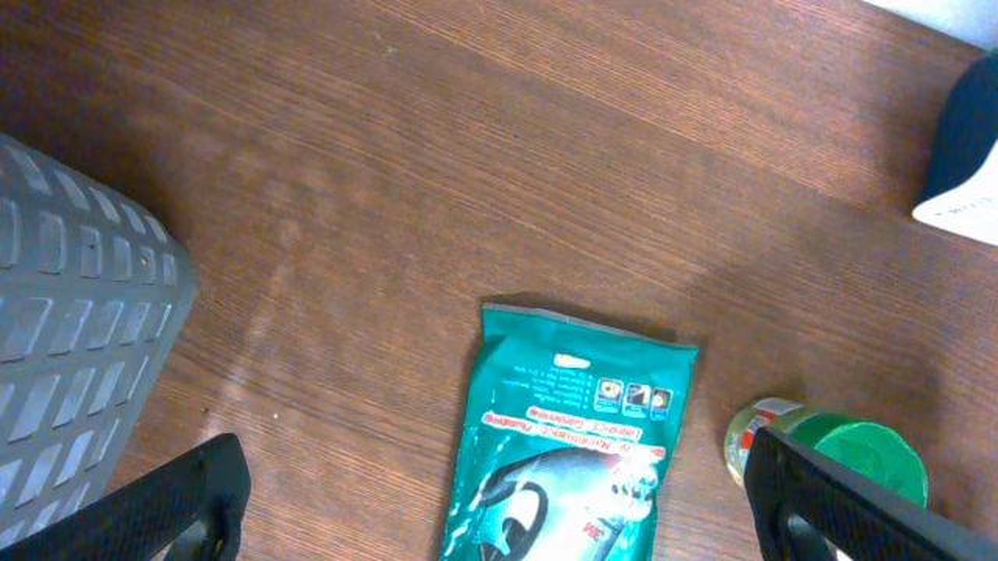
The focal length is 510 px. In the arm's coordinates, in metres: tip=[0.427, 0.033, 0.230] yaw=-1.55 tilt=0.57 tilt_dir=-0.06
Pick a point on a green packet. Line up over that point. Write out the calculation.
Green packet: at (580, 384)
Going straight down, the gripper lands at: (481, 373)
Gap right in the image ~ 0.062 m
Gap up in the image ~ -0.005 m
Image right, in the arm's axes = (cos(yaw), sin(yaw)) = (cos(-1.55), sin(-1.55)) = (0.021, -1.000)
Image up, in the arm's axes = (-sin(yaw), cos(yaw)) = (1.000, 0.021)
Move = gap right * image right + gap up * image up = 0.062 * (0.021, -1.000) + (-0.005) * (1.000, 0.021) = (-0.004, -0.062) m
New position = tip + move = (0.427, 0.033) + (-0.004, -0.062) = (0.423, -0.029) m
Length of the move = sqrt((-0.004)**2 + (-0.062)**2) = 0.062 m
Lined up before moving (within 0.02 m)? 0.062 >= 0.02, so no
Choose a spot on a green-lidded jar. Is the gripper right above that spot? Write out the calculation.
Green-lidded jar: at (853, 441)
Going straight down, the gripper lands at: (481, 373)
Gap right in the image ~ 0.190 m
Gap up in the image ~ -0.029 m
Image right, in the arm's axes = (cos(yaw), sin(yaw)) = (cos(-1.55), sin(-1.55)) = (0.021, -1.000)
Image up, in the arm's axes = (-sin(yaw), cos(yaw)) = (1.000, 0.021)
Move = gap right * image right + gap up * image up = 0.190 * (0.021, -1.000) + (-0.029) * (1.000, 0.021) = (-0.025, -0.191) m
New position = tip + move = (0.427, 0.033) + (-0.025, -0.191) = (0.402, -0.158) m
Length of the move = sqrt((-0.025)**2 + (-0.191)**2) = 0.193 m
Lined up (within 0.02 m)? 0.193 >= 0.02, so no
